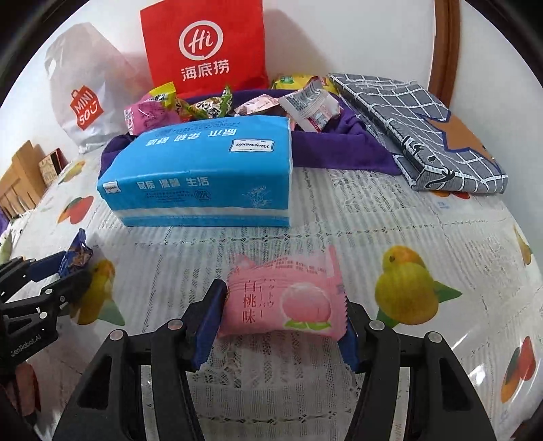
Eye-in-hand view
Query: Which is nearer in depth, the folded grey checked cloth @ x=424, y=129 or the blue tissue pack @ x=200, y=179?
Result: The blue tissue pack
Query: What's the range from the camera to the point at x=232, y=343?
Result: Approximately 10.2 cm
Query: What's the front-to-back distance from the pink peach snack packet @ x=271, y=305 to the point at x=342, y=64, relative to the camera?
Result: Approximately 27.7 cm
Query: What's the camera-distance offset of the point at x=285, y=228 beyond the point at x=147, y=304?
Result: Approximately 4.1 cm
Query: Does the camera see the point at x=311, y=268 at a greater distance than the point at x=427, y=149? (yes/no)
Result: No
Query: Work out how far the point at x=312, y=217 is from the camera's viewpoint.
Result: Approximately 16.3 cm
